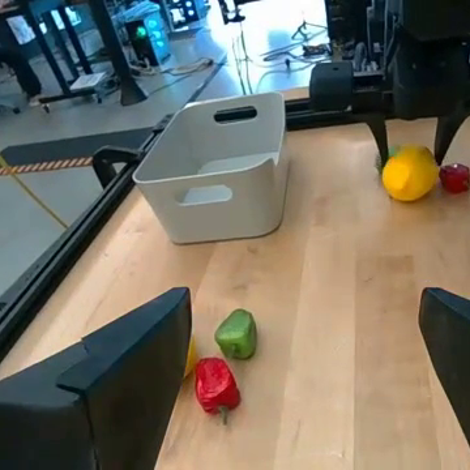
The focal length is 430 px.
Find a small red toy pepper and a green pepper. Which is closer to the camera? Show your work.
Small red toy pepper: pixel (218, 393), depth ≈ 27.3 cm
Green pepper: pixel (235, 337), depth ≈ 30.7 cm
Depths: 27.3 < 30.7
Closer: small red toy pepper
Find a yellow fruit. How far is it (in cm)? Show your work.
Position in the image: (409, 174)
Endpoints: (383, 173), (438, 173)
Apparent span = 438 - 383 = 55 px
Real span ≈ 5.2 cm
Depth = focal length * real span / apparent span = 430 * 5.2 / 55 = 40.7 cm
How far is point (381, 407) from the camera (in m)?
0.266
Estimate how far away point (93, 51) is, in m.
4.592
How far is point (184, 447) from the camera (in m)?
0.271
